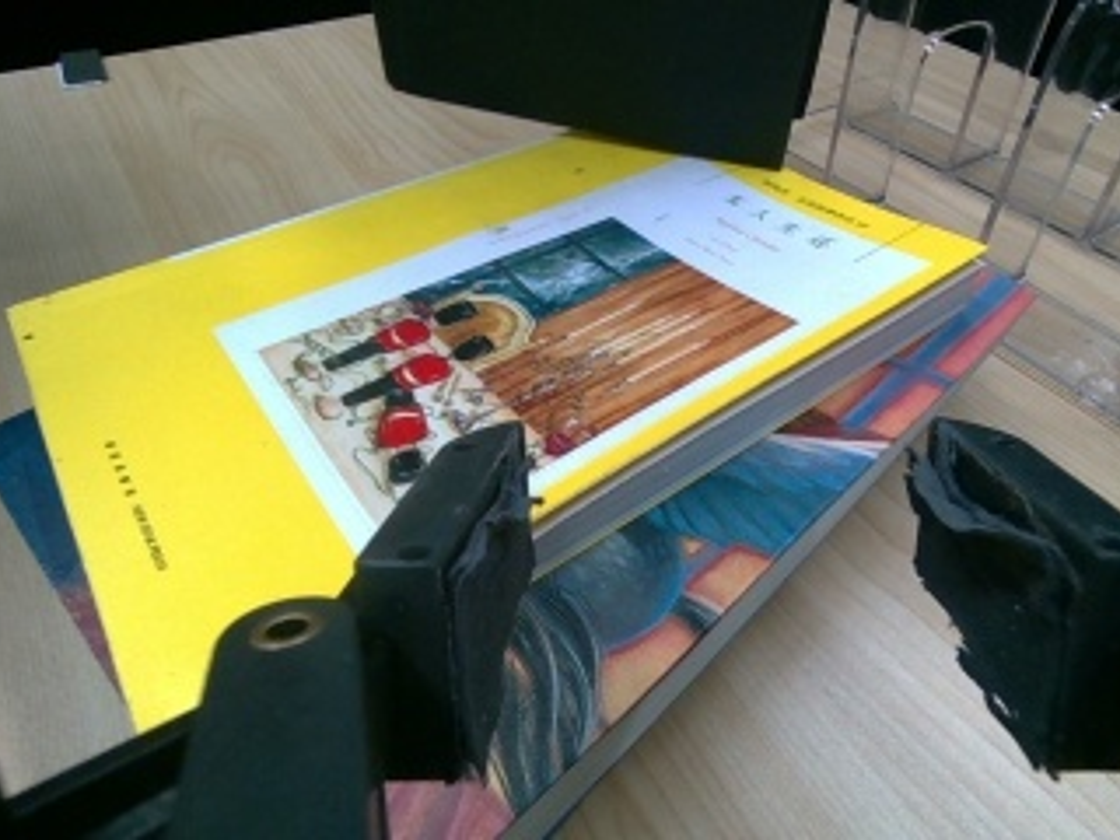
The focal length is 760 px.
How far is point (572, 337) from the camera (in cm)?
18.9
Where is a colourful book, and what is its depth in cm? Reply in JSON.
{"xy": [596, 288], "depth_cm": 20.4}
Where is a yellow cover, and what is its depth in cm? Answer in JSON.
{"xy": [215, 533], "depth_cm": 14.7}
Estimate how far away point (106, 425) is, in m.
0.165
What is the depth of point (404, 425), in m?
0.168
